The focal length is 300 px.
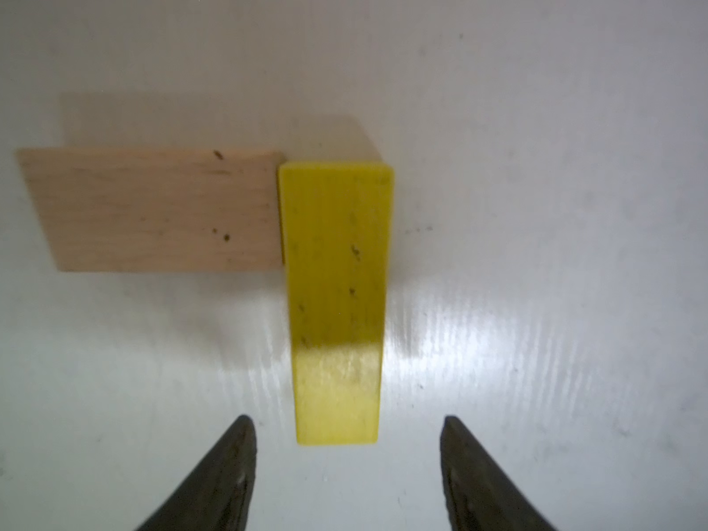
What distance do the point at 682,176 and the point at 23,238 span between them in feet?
0.652

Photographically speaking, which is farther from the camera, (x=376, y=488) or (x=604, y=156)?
(x=376, y=488)

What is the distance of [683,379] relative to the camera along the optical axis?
4.85 inches

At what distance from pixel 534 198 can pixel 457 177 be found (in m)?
0.025

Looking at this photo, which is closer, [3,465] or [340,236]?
[340,236]

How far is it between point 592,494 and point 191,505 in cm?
18.3

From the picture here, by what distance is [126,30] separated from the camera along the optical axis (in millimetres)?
69

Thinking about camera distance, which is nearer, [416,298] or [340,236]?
[340,236]

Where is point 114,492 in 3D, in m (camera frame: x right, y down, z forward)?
(-0.104, 0.092, 0.126)

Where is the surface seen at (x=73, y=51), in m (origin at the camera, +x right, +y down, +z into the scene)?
(-0.068, -0.049, 0.070)

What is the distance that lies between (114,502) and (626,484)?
0.781 feet

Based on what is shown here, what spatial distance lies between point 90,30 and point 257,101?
0.040 meters

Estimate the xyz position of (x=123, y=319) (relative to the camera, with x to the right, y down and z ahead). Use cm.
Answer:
(-7.7, 1.7, 9.7)

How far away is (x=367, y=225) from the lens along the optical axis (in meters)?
0.077

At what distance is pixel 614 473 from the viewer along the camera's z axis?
142 millimetres

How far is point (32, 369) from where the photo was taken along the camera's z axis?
101 mm

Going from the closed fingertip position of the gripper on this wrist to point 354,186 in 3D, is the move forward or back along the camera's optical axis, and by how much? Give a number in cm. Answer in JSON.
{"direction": "back", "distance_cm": 2.2}

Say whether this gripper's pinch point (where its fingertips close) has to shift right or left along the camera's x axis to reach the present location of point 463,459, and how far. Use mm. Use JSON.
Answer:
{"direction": "right", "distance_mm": 30}

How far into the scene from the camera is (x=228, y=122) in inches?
3.08

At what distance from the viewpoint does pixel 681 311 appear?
110 mm

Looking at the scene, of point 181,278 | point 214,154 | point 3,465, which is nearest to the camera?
point 214,154

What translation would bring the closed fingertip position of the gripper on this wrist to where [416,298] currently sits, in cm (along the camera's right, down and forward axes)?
(2.3, -4.0, 0.7)

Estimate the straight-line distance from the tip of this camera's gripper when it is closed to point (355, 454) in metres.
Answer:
0.041

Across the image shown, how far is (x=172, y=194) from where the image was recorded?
0.074 meters

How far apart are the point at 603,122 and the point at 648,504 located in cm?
18.3

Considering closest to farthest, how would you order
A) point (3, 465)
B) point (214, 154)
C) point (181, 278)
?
point (214, 154) → point (181, 278) → point (3, 465)

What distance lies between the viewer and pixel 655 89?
82 millimetres
